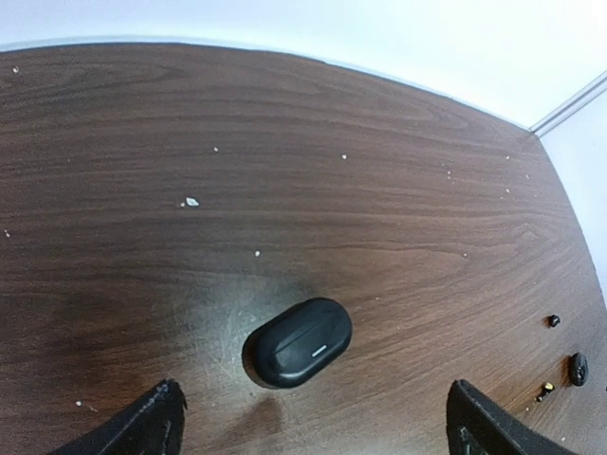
The photo places the surface at (142, 388) at a depth of 14.5 cm.
Straight-line distance, the surface at (464, 129) to the surface at (101, 60): 44.9 cm.
Seen from the camera, the surface at (464, 129) lies at a depth of 40.5 cm.
